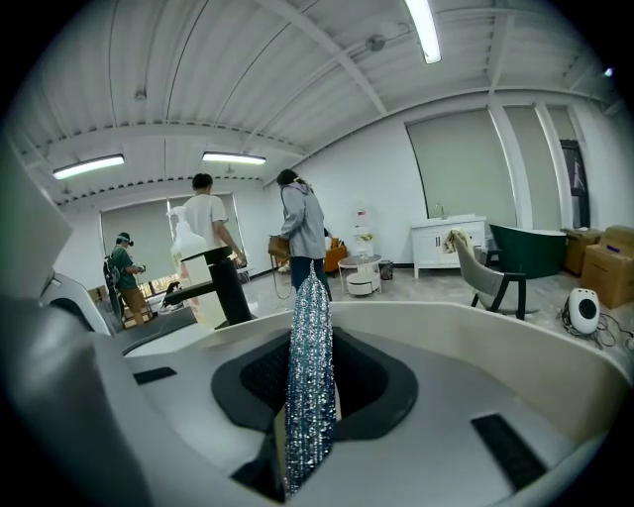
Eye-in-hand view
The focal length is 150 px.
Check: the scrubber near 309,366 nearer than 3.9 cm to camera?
nope
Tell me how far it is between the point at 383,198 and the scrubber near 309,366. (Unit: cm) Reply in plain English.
A straight line from the point at 383,198 to the scrubber near 309,366 would be 280.1 cm long.
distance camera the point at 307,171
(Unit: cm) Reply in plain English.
Seen from the camera, the point at 307,171 lies at a depth of 320.7 cm.
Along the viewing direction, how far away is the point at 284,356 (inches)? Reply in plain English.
The point at 284,356 sits 3.0 in from the camera.
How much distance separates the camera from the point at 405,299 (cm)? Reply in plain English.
Looking through the camera, the point at 405,299 is about 152.3 cm away.
